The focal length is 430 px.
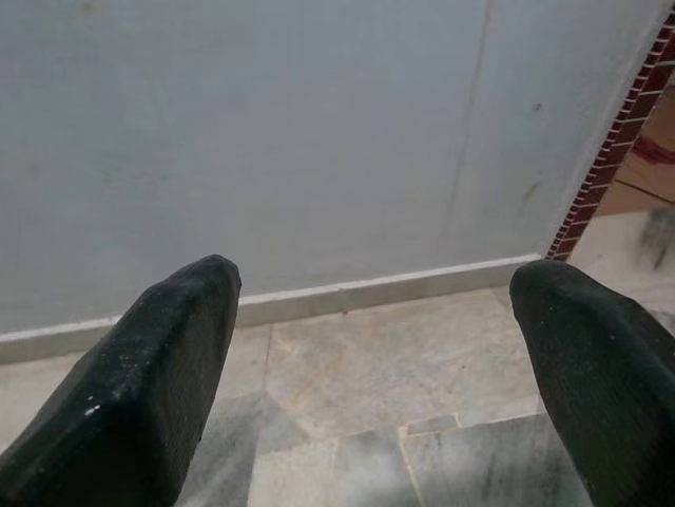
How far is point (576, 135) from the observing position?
81.6 centimetres

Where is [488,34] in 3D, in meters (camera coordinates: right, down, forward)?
(0.236, -0.328, 0.646)

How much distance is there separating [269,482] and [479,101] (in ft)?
2.497

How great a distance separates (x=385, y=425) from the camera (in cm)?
81.8

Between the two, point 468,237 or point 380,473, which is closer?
point 380,473

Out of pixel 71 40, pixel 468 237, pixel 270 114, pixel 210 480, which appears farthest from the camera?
pixel 468 237

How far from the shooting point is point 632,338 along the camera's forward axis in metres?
0.064

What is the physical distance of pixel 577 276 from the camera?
0.086m

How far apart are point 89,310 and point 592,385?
3.137ft

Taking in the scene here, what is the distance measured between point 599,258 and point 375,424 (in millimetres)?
760

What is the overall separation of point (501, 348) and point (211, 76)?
78.2cm

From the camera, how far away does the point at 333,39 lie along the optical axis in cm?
60.3

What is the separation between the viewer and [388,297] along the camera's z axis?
994 mm

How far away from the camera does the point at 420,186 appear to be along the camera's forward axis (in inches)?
32.21

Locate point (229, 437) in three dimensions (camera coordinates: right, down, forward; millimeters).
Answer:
(-200, 358, 803)

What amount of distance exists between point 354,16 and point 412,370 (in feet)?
2.187

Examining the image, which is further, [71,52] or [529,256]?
[529,256]

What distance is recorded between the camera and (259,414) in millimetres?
832

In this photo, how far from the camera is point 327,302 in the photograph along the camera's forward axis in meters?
0.965

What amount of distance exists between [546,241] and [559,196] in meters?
0.126

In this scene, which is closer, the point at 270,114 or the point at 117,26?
the point at 117,26

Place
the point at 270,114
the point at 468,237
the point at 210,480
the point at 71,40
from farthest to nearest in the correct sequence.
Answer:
the point at 468,237 > the point at 210,480 > the point at 270,114 > the point at 71,40

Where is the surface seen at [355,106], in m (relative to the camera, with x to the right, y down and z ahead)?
(0.034, -0.228, 0.680)
